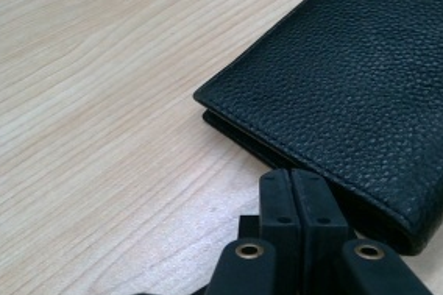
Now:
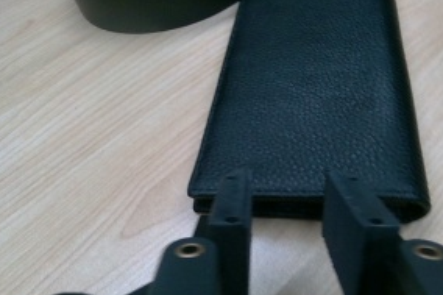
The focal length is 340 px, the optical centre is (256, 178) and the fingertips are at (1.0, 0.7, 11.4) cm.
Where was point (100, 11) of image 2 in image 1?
out of view
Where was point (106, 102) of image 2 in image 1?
[208, 29]
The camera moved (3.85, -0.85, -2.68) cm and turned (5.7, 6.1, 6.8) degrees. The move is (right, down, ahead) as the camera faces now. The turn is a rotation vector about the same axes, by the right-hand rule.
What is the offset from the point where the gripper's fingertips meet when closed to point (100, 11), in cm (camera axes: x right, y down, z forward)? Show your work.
Match in image 1: out of view, so can't triangulate
Depth ≈ 23.3 cm
Right of the camera = (x - centre x) · depth / focal length = (100 - 256) · 23.3 / 340 = -10.7 cm
Down from the camera = (y - centre y) · depth / focal length = (11 - 178) · 23.3 / 340 = -11.4 cm
Offset = (right, down, depth) - fingertips = (-10.7, -11.4, 23.3) - (1.0, 0.7, 11.4) = (-11.7, -12.1, 11.9) cm
Would closing now pinch that exact spot? no
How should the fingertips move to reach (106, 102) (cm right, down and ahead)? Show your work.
Match in image 1: (208, 29)
Lens distortion: small
Corrected for the turn = (208, 29) rotated by (-5.7, -6.1, -6.8) degrees = (158, 73)
Shift in x = 158 - 106 = 52 px
Pixels from centre = 158 - 256 = -98 px
Depth = (focal length · move right - pixels from centre · move ahead) / shift = (340 · 3.85 - (-98) · (-2.68)) / 52 = (1309 - 262.64) / 52 = 1046.36 / 52 = 20.1 cm
Right of the camera = (x - centre x) · depth / focal length = (106 - 256) · 20.1 / 340 = -8.9 cm
Down from the camera = (y - centre y) · depth / focal length = (102 - 178) · 20.1 / 340 = -4.5 cm
Offset = (right, down, depth) - fingertips = (-8.9, -4.5, 20.1) - (1.0, 0.7, 11.4) = (-9.9, -5.2, 8.7) cm
Would closing now pinch that exact spot? no
